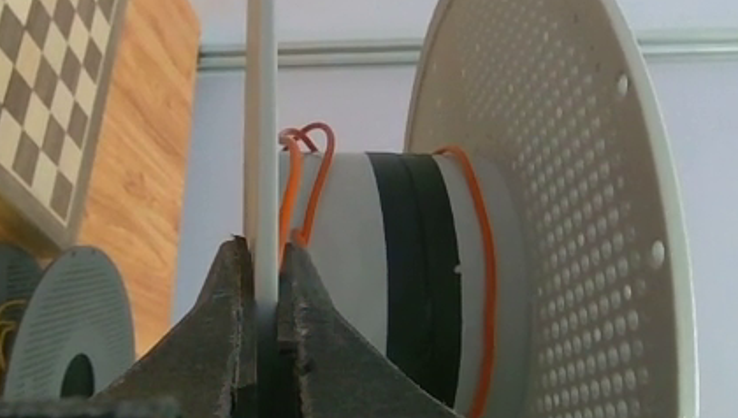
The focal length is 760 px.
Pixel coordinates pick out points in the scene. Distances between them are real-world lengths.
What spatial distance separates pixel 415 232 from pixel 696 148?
891 millimetres

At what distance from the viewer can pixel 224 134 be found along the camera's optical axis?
102.2 cm

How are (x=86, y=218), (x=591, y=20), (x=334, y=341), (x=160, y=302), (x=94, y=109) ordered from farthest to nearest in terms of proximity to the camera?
(x=160, y=302) → (x=86, y=218) → (x=94, y=109) → (x=591, y=20) → (x=334, y=341)

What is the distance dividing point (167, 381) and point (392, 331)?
0.098 meters

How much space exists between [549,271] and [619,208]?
0.103 feet

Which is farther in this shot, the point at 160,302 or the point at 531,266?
the point at 160,302

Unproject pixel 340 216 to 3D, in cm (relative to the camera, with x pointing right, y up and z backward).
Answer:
(-0.7, -0.2, -18.0)

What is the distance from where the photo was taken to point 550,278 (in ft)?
0.540

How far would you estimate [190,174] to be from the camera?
1.003 m

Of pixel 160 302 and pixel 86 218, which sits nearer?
pixel 86 218

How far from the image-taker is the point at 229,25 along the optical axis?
0.992 metres

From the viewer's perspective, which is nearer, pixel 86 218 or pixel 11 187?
pixel 11 187

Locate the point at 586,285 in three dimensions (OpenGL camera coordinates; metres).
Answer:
(0.040, -0.014, -0.149)

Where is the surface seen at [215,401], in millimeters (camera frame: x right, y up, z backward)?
(-15, -19, -75)

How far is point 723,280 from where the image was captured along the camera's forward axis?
3.078 ft

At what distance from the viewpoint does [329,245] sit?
0.577ft

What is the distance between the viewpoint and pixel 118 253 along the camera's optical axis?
2.344ft

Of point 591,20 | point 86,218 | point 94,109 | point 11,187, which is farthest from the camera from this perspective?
point 86,218

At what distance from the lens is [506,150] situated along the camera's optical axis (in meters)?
0.187

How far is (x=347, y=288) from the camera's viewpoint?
0.174 m

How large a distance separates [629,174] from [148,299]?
73.1cm

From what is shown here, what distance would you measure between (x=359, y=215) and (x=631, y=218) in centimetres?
6.6

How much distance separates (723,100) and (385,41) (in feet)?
1.396
